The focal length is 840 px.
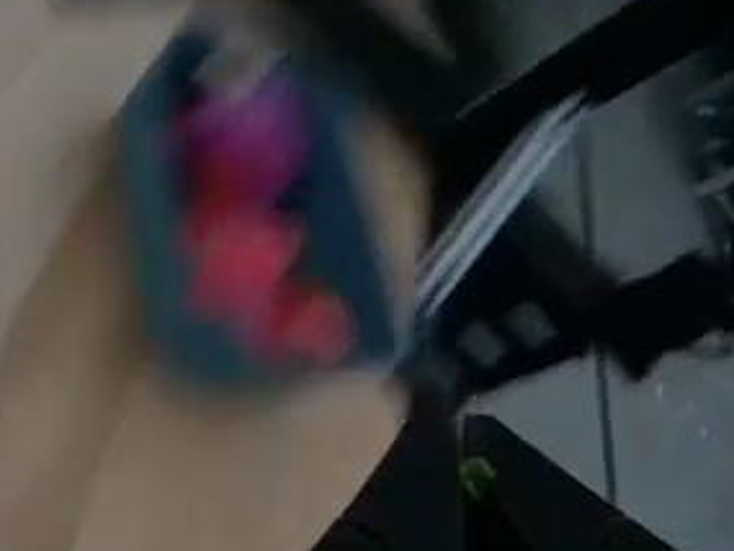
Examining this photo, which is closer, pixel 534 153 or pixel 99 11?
pixel 99 11

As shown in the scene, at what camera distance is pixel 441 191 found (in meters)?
0.577

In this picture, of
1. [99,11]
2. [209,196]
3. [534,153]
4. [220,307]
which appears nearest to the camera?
[220,307]

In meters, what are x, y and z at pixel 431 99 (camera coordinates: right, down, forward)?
(0.043, -0.118, 0.565)

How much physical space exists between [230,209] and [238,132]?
0.042 m

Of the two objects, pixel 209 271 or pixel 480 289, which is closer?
pixel 209 271

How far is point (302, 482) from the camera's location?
363 millimetres

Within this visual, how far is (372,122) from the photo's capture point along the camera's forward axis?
0.547m

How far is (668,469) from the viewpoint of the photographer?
8.404 feet

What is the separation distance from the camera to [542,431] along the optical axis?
6.898 feet

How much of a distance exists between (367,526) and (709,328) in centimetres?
63.4

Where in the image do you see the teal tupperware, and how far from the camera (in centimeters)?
(163, 253), 31.6 centimeters

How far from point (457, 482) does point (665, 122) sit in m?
4.697

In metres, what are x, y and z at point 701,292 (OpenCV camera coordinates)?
(0.260, 0.013, 0.642)

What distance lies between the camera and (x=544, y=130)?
52.3cm

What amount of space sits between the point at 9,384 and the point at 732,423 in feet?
11.096

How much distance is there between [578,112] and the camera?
519 millimetres

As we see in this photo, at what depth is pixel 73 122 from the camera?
352mm
